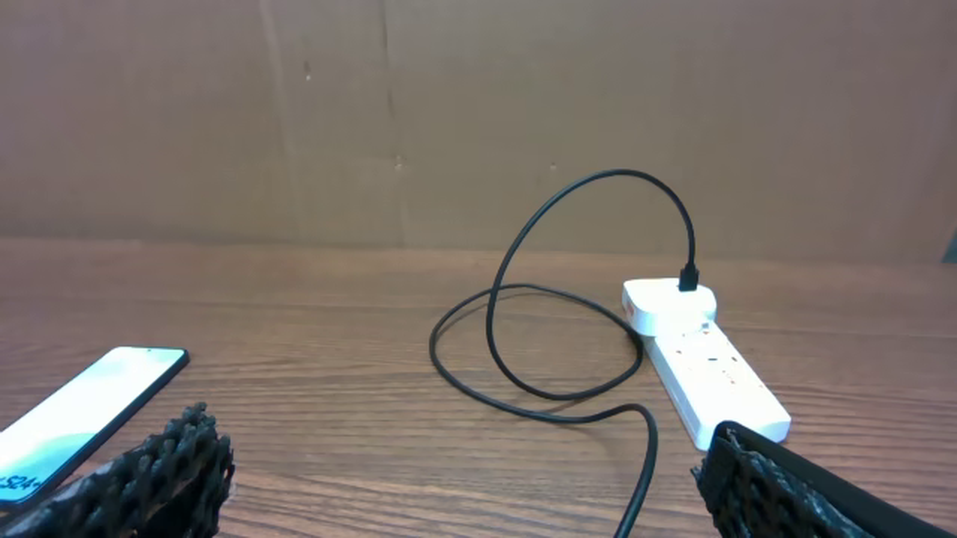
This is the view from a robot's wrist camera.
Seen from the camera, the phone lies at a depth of 34 centimetres.
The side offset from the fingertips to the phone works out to 30 centimetres to the left.
